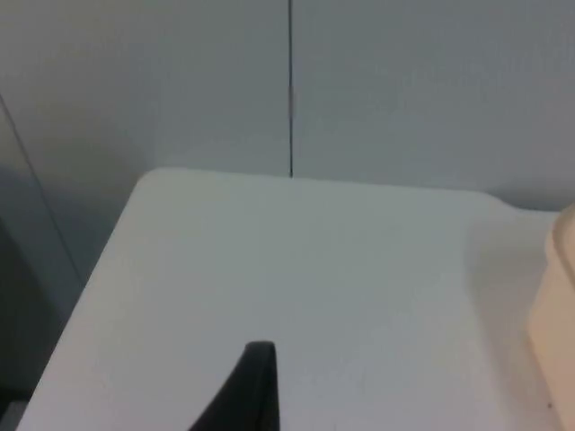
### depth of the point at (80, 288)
I'd say 41.1 inches.

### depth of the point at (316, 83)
I'd say 26.7 inches.

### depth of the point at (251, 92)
I'd say 27.6 inches.

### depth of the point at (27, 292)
I'd say 41.9 inches.

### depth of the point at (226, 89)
I'd say 27.6 inches.

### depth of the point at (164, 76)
I'd say 27.5 inches.

